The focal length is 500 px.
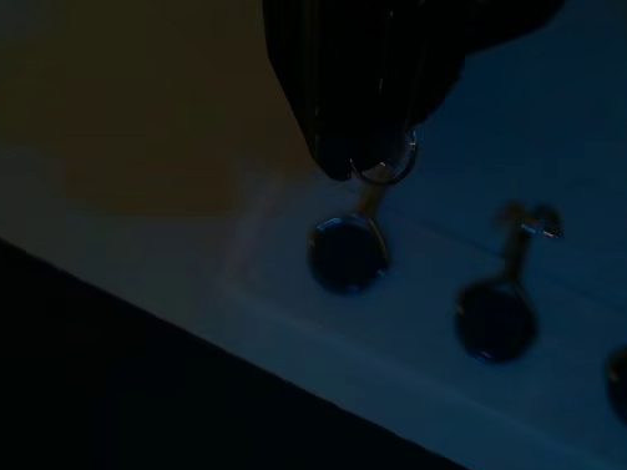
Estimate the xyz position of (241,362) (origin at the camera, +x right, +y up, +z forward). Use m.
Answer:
(-0.018, -0.032, 0.123)

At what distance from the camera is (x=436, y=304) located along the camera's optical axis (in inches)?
5.11

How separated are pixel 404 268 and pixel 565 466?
0.062 m

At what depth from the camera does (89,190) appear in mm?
130

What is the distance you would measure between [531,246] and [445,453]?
5.9 centimetres

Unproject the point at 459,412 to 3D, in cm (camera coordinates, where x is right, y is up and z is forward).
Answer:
(3.6, -4.4, 12.4)

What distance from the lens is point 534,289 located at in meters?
0.133

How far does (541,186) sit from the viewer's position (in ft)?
0.461

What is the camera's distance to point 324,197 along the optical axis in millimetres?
135

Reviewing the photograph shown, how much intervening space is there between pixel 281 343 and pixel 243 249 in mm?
26

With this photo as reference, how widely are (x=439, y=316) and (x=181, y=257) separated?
69mm

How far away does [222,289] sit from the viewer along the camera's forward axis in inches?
4.98

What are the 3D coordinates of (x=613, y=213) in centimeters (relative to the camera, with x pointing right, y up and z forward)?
(8.6, 0.6, 14.0)

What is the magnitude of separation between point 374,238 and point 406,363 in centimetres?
3.3

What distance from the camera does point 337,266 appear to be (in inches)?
5.10

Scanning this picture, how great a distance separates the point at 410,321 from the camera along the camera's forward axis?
0.421ft

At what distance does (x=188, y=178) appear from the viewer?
133 millimetres

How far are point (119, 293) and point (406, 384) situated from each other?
0.251 ft
